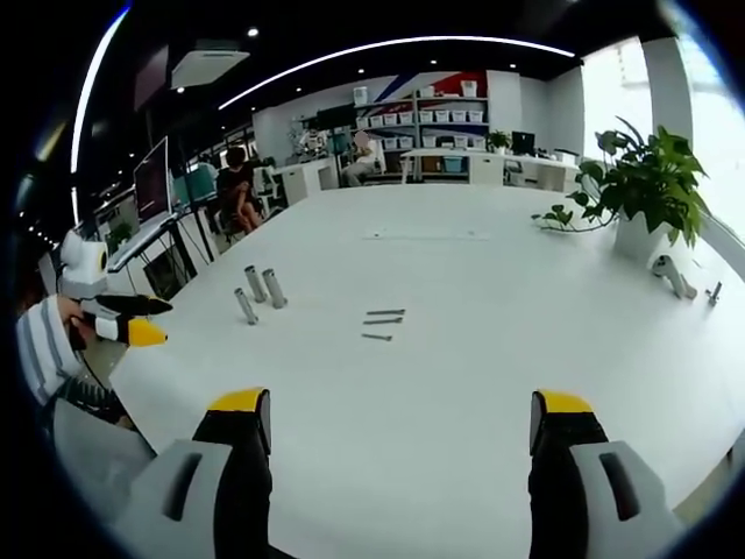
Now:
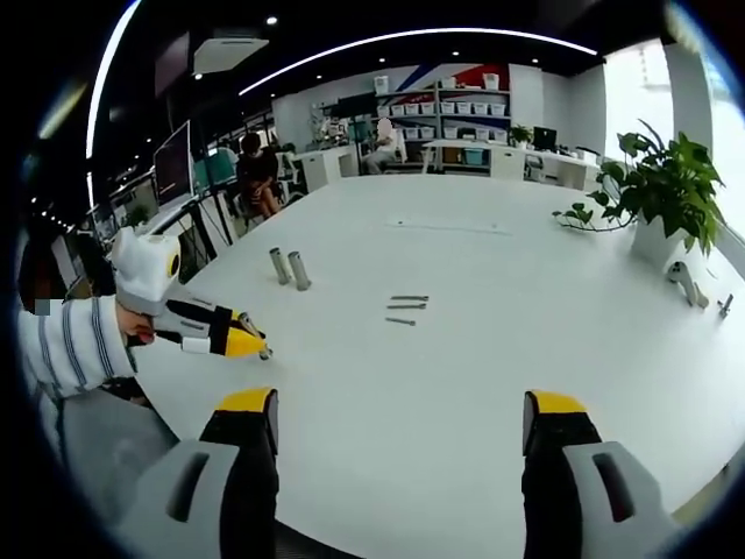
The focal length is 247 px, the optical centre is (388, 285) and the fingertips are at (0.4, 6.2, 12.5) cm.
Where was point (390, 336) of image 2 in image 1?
[368, 353]
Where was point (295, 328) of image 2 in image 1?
[271, 350]
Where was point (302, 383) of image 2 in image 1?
[279, 405]
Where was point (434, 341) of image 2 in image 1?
[413, 355]
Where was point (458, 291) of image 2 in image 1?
[436, 302]
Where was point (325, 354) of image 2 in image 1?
[301, 374]
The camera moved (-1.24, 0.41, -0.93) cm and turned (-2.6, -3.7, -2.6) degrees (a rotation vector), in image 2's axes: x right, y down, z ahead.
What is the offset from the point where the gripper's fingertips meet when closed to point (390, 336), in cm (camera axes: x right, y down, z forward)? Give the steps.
Match in image 1: (368, 353)
Lens distortion: small
Without the rotation = (368, 353) rotated by (2.6, 3.7, 2.6) degrees = (381, 340)
Disparity in x = 381 - 390 = -9 px, too small to triangulate
Estimated depth ~ 30.0 cm
Right of the camera = (x - centre x) * depth / focal length = (390 - 388) * 30.0 / 247 = 0.2 cm
Down from the camera = (y - centre y) * depth / focal length = (336 - 285) * 30.0 / 247 = 6.2 cm
Offset = (right, down, depth) - fingertips = (0.2, 6.2, 30.0) - (0.4, 6.2, 12.5) = (-0.2, 0.0, 17.5) cm
If I closed now, would that point be between the fingertips? no
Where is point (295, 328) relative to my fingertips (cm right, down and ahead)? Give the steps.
Match in image 1: (271, 350)
Lens distortion: small
Without the rotation = (271, 350) rotated by (2.6, 3.7, 2.6) degrees = (289, 332)
Disparity in x = 289 - 295 = -6 px, too small to triangulate
Estimated depth ~ 32.3 cm
Right of the camera ~ -13.0 cm
Down from the camera ~ 6.1 cm
Offset = (right, down, depth) - fingertips = (-13.0, 6.1, 32.3) - (0.4, 6.2, 12.5) = (-13.4, -0.1, 19.8) cm
If I closed now, would that point be between the fingertips? no
